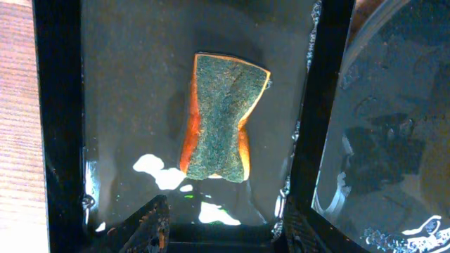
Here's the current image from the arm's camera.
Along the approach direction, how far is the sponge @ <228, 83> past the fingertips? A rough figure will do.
approximately 3 in
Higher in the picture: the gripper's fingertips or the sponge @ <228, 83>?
the sponge @ <228, 83>
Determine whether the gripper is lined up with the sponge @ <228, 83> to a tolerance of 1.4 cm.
no
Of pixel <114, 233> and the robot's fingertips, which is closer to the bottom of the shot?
pixel <114, 233>
